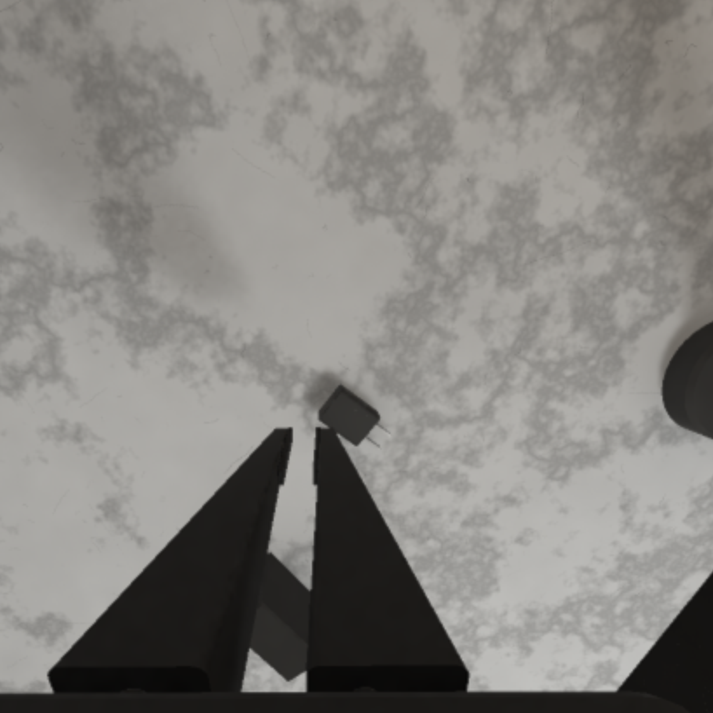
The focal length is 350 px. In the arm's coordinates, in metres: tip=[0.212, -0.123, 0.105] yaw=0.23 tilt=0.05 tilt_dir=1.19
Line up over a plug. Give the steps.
Plug: at (351, 417)
Spot straight below the gripper: (308, 386)
Offset right in the picture ≈ 0.030 m
Offset up in the picture ≈ -0.018 m
Picture right, in the arm's axes = (cos(yaw), sin(yaw)) = (cos(0.23), sin(0.23)) = (0.974, 0.228)
Picture up, in the arm's axes = (-sin(yaw), cos(yaw)) = (-0.228, 0.974)
Move = offset right × picture right + offset up × picture up = 0.030 × (0.974, 0.228) + (-0.018) × (-0.228, 0.974) = (0.033, -0.011) m
Target = tip + move = (0.212, -0.123) + (0.033, -0.011) = (0.245, -0.134) m
Distance to move = √(0.033² + (-0.011)²) = 0.035 m
Already lined up (within 0.02 m)? 0.035 ≥ 0.02, so no
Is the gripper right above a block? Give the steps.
Block: at (281, 621)
Spot straight below the gripper: (308, 386)
Offset right in the picture ≈ -0.023 m
Offset up in the picture ≈ -0.158 m
Picture right, in the arm's axes = (cos(yaw), sin(yaw)) = (cos(0.23), sin(0.23)) = (0.974, 0.228)
Picture up, in the arm's axes = (-sin(yaw), cos(yaw)) = (-0.228, 0.974)
Move = offset right × picture right + offset up × picture up = -0.023 × (0.974, 0.228) + (-0.158) × (-0.228, 0.974) = (0.014, -0.159) m
Target = tip + move = (0.212, -0.123) + (0.014, -0.159) = (0.226, -0.282) m
Distance to move = √(0.014² + (-0.159)²) = 0.160 m
Lined up (within 0.02 m)? 0.160 ≥ 0.02, so no
